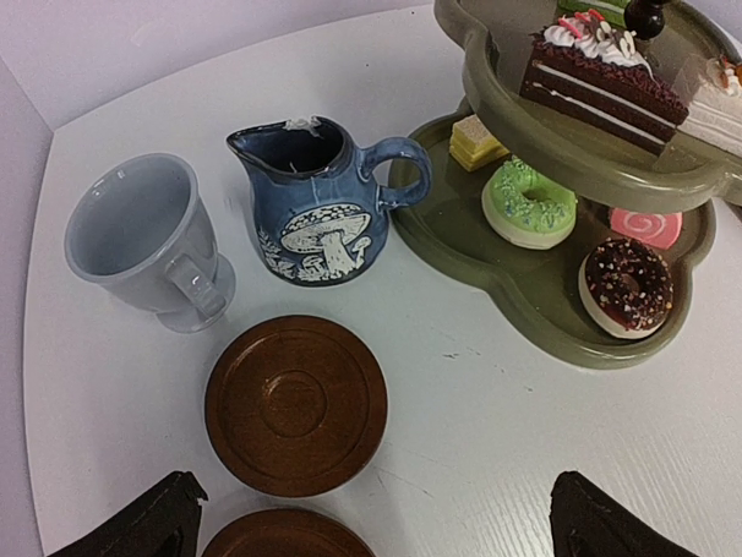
**Scanning the picture right to left like Arabic text, which would you reach first, the dark blue jug or the green donut at column 528, row 202?**
the green donut

**If the two vertical halves of the frame changed places, would the green donut at column 528, row 202 be found to the left of the centre line?**
yes

**If the image were wrongly displayed as its mirror image, which way would one look from the pale blue cup to find the dark blue jug, right or left?**
left

**If a robot asked for the item further left, in the camera's view, chose wrongly, which did it take, the chocolate donut at column 626, row 285 or the pale blue cup?**
the chocolate donut

